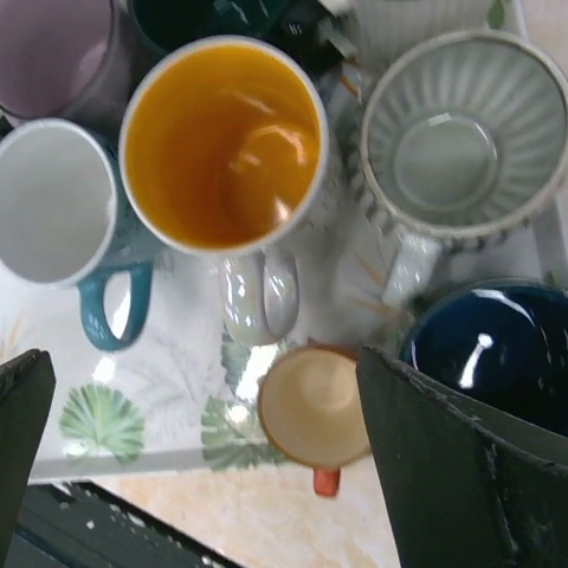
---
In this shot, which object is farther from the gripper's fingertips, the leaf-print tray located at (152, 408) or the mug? leaf-print tray
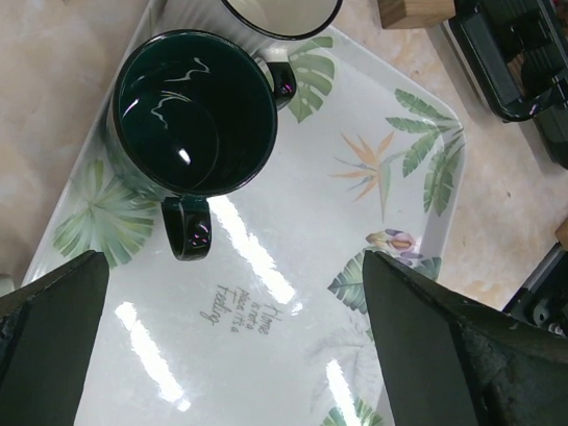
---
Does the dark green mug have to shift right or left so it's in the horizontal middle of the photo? right
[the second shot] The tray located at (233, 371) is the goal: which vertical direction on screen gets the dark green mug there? down
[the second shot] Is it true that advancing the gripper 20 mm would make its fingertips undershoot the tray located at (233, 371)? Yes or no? yes
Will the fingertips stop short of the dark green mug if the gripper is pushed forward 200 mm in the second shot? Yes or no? no
